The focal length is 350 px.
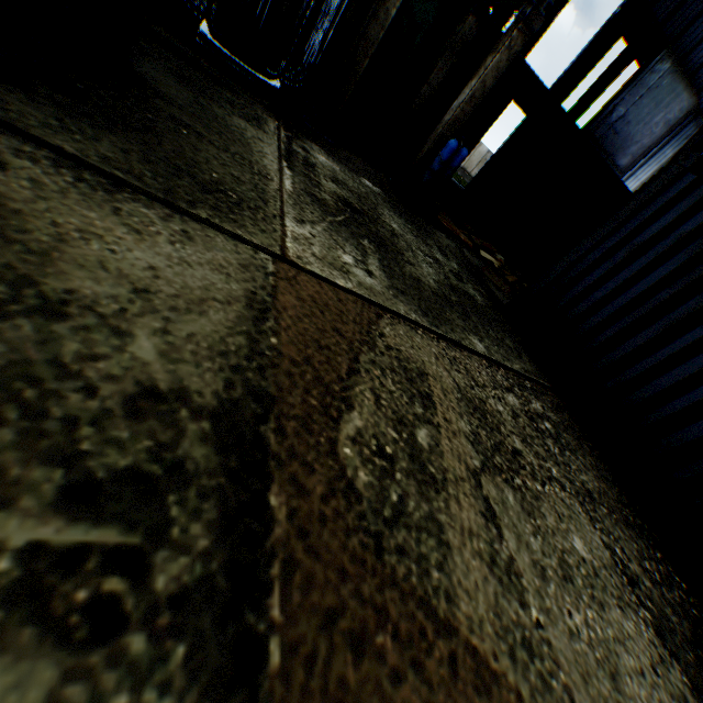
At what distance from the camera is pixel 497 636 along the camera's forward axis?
1616 mm

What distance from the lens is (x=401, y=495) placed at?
184cm

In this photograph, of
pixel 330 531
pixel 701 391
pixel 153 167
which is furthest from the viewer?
pixel 701 391

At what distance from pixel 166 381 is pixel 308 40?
9.14 m

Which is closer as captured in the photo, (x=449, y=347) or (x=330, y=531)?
(x=330, y=531)

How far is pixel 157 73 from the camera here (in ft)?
12.2

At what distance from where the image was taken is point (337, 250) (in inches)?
136

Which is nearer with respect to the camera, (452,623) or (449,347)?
(452,623)

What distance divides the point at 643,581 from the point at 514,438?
139cm

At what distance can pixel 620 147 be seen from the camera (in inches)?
813

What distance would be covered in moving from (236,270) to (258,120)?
146 inches

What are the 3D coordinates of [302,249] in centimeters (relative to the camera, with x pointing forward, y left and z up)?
(302, 42, 87)

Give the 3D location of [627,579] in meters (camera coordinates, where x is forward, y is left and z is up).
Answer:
(2.64, -2.08, -1.71)

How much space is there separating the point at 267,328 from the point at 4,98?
6.60 feet

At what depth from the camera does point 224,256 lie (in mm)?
2291

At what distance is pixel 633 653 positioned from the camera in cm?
212

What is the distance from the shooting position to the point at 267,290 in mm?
2326

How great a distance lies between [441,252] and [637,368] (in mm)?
3310

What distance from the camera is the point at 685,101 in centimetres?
1936

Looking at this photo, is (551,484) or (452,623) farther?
(551,484)

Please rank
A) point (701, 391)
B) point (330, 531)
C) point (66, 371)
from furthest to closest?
point (701, 391), point (330, 531), point (66, 371)

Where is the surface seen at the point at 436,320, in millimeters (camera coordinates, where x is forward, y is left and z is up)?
(3830, -928, 341)

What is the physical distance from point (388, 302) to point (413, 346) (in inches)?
21.8
